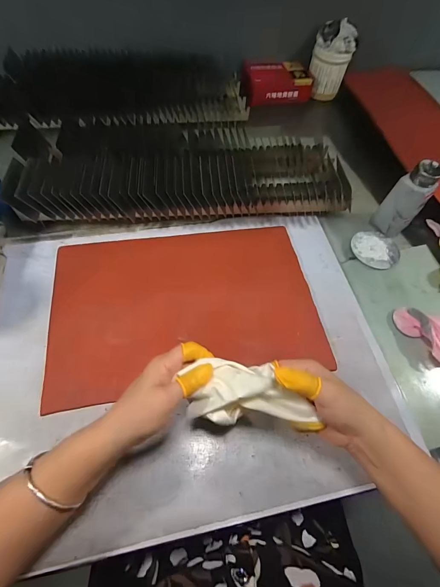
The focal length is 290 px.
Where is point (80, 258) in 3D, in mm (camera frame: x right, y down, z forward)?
(-231, -58, 487)

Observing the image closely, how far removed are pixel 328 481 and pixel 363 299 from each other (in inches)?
10.71

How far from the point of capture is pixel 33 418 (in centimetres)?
35.9

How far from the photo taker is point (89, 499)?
321 mm

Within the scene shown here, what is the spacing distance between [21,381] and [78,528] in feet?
0.606

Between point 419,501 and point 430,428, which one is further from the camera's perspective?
point 430,428

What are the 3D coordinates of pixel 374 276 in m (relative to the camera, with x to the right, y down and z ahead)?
(0.266, -0.030, 0.507)

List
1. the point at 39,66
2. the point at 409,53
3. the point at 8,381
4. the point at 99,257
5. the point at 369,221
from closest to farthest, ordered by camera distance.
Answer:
1. the point at 8,381
2. the point at 99,257
3. the point at 369,221
4. the point at 39,66
5. the point at 409,53

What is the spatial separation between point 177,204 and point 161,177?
63 millimetres

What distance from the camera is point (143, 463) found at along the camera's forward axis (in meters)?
0.342

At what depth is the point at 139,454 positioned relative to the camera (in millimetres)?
345

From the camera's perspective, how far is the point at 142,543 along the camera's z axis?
0.307 metres

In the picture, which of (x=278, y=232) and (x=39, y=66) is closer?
(x=278, y=232)

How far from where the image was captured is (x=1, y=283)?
1.491ft

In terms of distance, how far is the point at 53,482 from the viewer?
0.241 metres

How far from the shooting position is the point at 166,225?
533 millimetres

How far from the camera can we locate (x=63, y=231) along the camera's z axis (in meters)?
0.520

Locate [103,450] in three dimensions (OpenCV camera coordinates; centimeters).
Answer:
(-9.7, 13.1, 24.6)

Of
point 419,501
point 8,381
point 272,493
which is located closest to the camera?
point 419,501

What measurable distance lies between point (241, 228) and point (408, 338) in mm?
322

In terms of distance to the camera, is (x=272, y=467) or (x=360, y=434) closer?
(x=360, y=434)

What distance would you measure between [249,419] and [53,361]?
269 mm

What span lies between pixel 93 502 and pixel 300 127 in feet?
2.933
